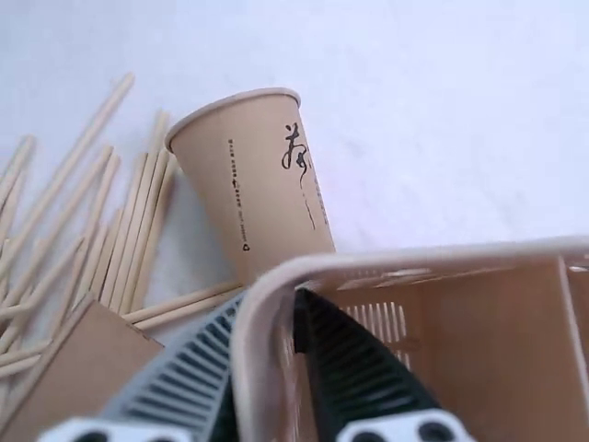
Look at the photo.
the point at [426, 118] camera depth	0.25 meters
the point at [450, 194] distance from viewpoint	0.25 meters
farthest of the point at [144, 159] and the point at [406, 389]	the point at [144, 159]
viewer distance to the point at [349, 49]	0.25 meters
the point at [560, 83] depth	0.26 meters
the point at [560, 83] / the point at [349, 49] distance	0.14 meters
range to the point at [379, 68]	0.25 meters
